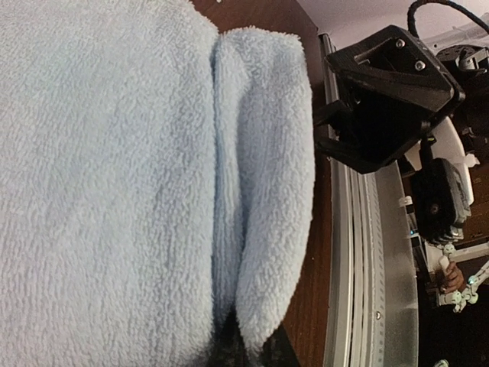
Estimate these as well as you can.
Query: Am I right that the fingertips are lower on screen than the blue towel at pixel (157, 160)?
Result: yes
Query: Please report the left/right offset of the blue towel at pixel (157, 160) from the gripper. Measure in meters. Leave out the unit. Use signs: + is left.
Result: 0.034
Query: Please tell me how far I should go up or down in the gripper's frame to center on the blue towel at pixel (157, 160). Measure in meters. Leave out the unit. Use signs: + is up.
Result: 0.062
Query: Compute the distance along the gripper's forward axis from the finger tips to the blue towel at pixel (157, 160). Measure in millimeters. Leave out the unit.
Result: 18
